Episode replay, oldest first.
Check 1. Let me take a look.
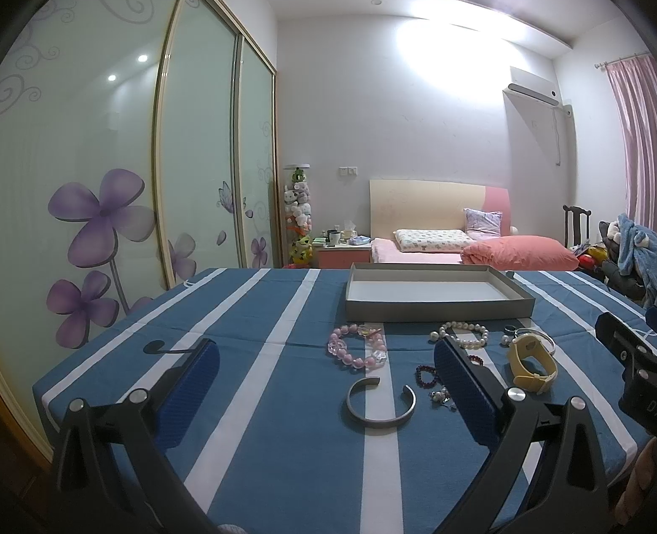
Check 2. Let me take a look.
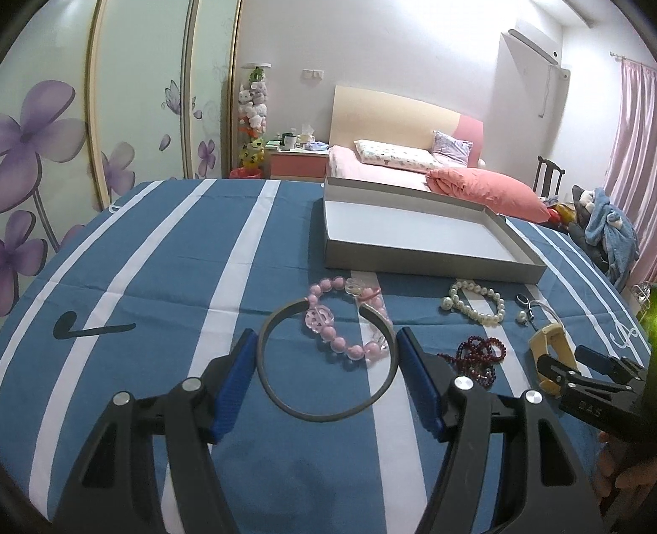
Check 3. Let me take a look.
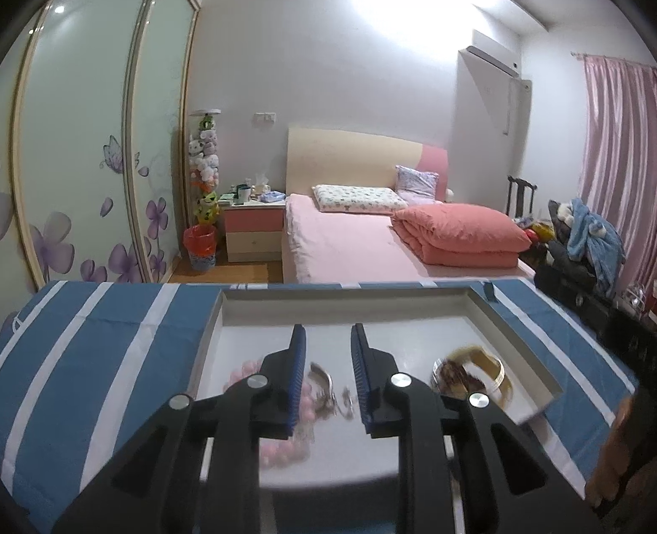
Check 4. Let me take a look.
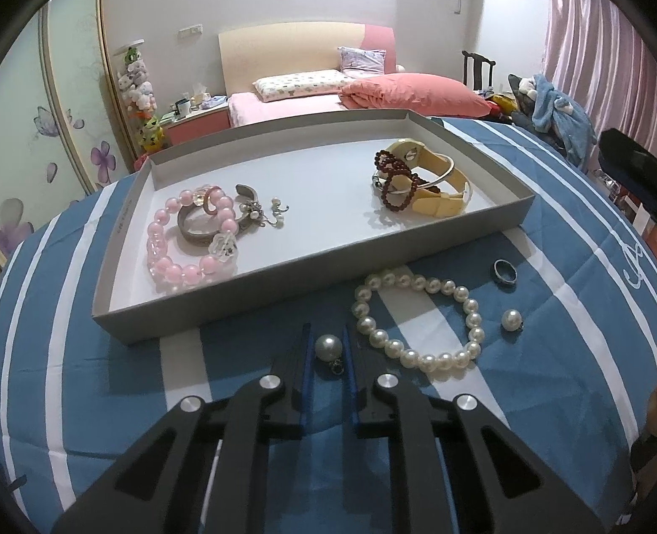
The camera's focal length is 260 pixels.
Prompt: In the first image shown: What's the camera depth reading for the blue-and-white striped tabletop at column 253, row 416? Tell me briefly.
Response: Close to 20.1 centimeters.

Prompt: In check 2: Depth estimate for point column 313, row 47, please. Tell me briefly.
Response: It's about 155.1 centimeters away.

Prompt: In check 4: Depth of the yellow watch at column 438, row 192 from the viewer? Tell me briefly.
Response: It's roughly 17.4 centimeters from the lens.

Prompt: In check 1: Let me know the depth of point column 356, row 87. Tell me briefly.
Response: Maybe 204.0 centimeters.

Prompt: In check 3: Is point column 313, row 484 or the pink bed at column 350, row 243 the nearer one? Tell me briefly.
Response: That would be point column 313, row 484.

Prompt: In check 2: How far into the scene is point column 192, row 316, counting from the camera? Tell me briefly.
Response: 19.5 centimeters from the camera.

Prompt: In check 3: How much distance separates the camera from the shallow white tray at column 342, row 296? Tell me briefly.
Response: Maybe 29.3 centimeters.

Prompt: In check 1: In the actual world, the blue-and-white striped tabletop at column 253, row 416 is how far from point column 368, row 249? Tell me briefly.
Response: My estimate is 194.6 centimeters.

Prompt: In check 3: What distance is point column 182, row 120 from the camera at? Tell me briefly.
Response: Looks like 155.6 centimeters.

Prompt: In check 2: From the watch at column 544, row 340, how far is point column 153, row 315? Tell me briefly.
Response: Best guess: 35.8 centimeters.

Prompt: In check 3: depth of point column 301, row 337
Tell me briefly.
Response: Estimated at 10.9 centimeters.

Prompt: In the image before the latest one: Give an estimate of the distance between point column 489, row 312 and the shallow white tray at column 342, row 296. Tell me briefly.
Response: About 18.9 centimeters, straight-line.

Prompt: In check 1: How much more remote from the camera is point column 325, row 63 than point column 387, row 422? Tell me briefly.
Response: Roughly 180.4 centimeters.

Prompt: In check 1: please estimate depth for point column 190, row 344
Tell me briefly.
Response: 31.1 centimeters or so.

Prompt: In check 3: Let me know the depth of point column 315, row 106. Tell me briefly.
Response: Around 177.7 centimeters.

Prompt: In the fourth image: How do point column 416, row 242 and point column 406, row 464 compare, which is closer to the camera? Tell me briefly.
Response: That's point column 406, row 464.

